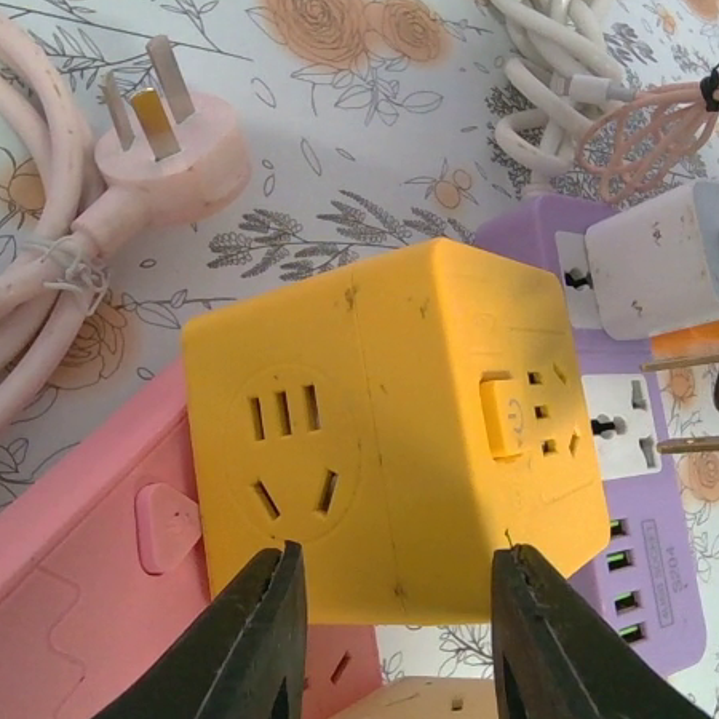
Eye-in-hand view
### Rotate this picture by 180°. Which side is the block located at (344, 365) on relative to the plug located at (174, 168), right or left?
left

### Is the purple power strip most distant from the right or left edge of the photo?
left

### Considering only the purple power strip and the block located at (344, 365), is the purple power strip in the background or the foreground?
the background

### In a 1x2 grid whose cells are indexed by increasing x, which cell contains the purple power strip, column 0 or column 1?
column 1

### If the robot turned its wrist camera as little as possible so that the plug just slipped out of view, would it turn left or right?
right

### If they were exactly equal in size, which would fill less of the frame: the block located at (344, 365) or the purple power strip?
the purple power strip

